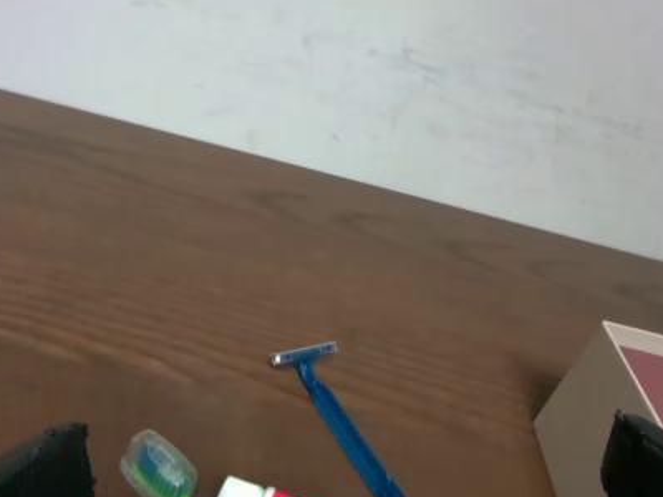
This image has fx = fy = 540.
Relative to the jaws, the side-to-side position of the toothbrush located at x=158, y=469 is 8.1 centimetres to the left.
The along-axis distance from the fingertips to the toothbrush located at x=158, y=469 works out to 10.6 centimetres.
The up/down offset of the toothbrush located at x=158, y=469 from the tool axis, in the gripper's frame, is 12.4 centimetres down.
